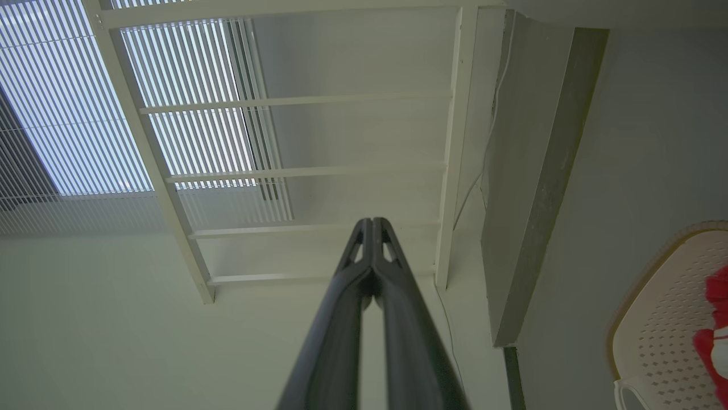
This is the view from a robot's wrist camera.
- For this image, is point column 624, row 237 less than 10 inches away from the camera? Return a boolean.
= false
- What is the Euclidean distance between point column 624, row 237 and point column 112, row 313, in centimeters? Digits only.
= 157.6
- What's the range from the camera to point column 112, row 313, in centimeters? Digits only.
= 100.8
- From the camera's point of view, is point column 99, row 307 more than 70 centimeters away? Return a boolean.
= true
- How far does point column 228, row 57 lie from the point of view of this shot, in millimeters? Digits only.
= 770
